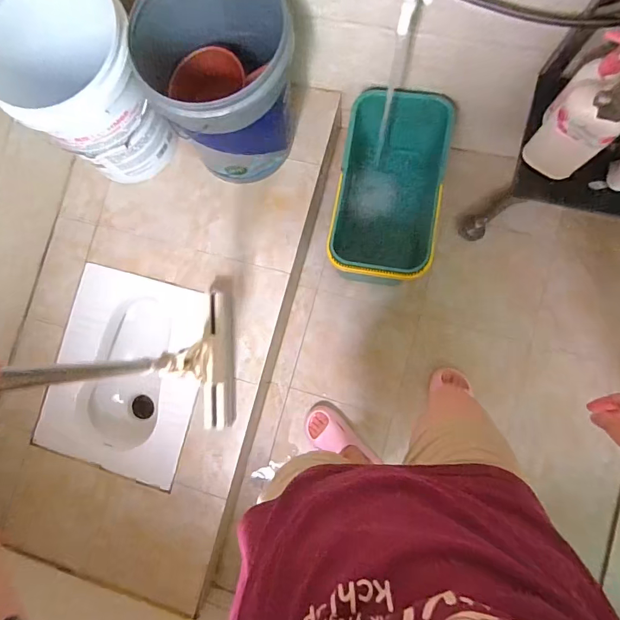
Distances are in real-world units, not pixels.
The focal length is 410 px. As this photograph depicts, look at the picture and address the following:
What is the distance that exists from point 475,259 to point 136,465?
1.06 metres

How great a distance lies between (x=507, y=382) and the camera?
1.18m

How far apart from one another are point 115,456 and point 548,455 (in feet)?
3.68

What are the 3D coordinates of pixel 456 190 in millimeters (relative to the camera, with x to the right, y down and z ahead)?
(395, -325, 1179)

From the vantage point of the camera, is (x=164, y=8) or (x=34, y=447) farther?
(x=34, y=447)

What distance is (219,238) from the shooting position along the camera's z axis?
1.10 meters

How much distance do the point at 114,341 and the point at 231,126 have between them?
26.22 inches

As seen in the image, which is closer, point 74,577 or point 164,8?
point 164,8

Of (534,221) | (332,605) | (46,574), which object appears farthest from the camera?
(534,221)

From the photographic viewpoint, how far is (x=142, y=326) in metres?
1.14

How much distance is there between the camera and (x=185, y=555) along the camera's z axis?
3.153 feet

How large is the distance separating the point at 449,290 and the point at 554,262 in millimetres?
281

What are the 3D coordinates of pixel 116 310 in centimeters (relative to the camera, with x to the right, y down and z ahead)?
(-53.8, 0.0, 110.2)

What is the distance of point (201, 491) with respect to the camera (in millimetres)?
982

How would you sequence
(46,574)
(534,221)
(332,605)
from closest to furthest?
(332,605), (46,574), (534,221)

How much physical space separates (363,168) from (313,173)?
0.555ft

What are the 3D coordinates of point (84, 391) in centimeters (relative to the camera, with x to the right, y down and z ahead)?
(-62.1, 22.5, 107.4)

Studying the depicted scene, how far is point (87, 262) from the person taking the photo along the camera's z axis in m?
1.07

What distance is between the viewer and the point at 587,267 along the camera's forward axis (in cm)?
117.8

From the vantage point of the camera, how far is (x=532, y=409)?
114.8 centimetres

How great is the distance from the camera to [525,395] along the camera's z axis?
45.67 inches

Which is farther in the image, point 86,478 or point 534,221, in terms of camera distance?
point 534,221

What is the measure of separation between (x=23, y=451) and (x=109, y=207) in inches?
26.77
